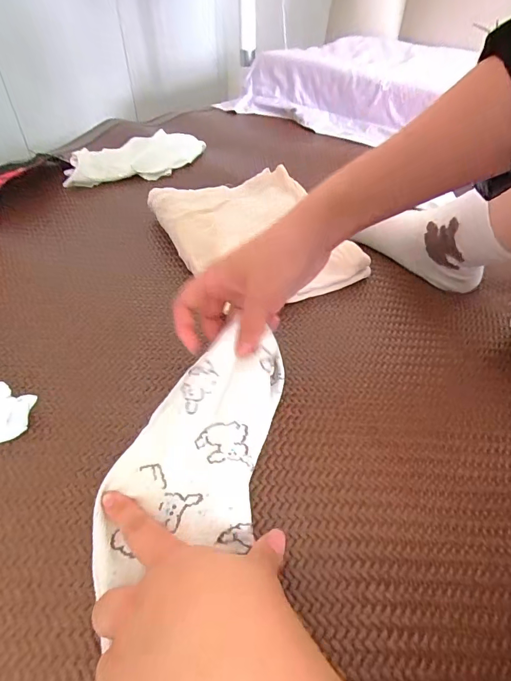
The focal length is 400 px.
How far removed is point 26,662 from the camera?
0.670 feet

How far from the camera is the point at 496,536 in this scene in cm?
26.4

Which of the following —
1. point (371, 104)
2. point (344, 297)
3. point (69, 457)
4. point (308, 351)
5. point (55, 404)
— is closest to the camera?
point (69, 457)

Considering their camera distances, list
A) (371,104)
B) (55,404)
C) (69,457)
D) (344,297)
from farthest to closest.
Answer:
(371,104) → (344,297) → (55,404) → (69,457)

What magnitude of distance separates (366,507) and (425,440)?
76 millimetres

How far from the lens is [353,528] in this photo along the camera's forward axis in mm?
257

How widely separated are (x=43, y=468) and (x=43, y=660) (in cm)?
11.0

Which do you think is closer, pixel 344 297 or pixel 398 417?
pixel 398 417

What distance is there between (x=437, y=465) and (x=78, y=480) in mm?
253

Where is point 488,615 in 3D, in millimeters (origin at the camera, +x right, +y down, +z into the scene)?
(132, 157, 229)

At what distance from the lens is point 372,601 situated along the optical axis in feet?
0.740

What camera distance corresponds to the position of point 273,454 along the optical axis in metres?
0.291

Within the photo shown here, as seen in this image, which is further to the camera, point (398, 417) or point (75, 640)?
point (398, 417)

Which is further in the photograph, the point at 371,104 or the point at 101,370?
the point at 371,104

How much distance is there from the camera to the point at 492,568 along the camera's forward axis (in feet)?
0.814

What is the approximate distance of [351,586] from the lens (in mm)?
232

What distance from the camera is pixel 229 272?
0.282 m

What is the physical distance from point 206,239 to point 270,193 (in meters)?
0.129

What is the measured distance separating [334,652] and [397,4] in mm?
1627

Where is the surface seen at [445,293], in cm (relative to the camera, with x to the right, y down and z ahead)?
(22.8, -5.6, 48.1)

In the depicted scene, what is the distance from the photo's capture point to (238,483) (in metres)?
0.253

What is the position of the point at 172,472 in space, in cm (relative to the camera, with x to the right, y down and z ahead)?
(-5.4, 8.5, 25.9)

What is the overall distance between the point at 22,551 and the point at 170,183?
1.741ft
